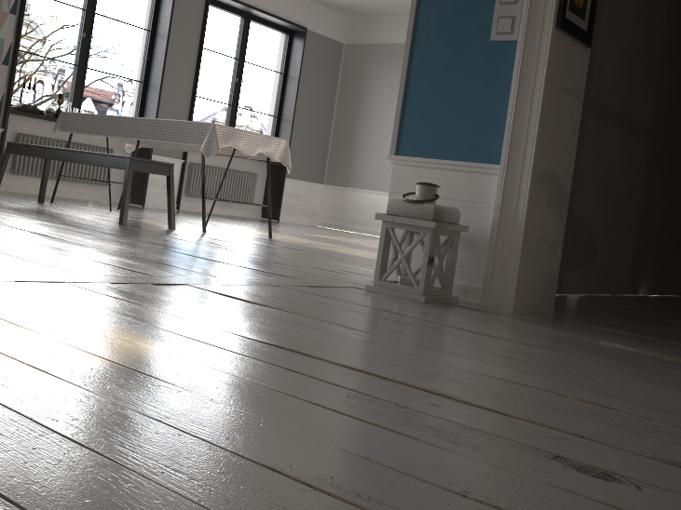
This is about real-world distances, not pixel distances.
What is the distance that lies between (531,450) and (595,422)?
0.32 meters

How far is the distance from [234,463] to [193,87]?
883cm

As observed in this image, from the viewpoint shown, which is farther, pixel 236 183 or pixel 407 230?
pixel 236 183

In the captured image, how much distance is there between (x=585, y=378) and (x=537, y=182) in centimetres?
147

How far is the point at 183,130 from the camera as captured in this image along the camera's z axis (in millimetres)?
5922

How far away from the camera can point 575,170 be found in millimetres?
4841

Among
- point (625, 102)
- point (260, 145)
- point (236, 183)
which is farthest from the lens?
point (236, 183)

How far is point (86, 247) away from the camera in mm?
3498

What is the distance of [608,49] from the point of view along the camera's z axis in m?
5.00

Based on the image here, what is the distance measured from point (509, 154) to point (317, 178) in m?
8.22

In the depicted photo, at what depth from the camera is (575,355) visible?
95.8 inches

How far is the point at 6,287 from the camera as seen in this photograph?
2114mm

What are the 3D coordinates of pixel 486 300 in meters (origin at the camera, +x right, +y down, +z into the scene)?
(0.60, 0.18, 3.43)

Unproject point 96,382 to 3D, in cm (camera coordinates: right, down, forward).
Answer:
(-39, 20, 132)

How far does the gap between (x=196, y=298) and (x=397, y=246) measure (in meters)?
1.15

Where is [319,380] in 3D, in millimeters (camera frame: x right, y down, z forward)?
(-41, 236, 1585)

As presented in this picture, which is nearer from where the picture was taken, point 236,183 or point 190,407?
point 190,407

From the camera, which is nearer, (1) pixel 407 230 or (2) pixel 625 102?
(1) pixel 407 230

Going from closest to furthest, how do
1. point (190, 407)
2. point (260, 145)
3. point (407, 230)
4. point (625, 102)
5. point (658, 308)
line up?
1. point (190, 407)
2. point (407, 230)
3. point (658, 308)
4. point (625, 102)
5. point (260, 145)

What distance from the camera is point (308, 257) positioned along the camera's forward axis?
16.2 ft

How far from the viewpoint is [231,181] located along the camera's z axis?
411 inches

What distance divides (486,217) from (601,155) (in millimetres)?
1975

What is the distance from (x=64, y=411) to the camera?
3.71 ft
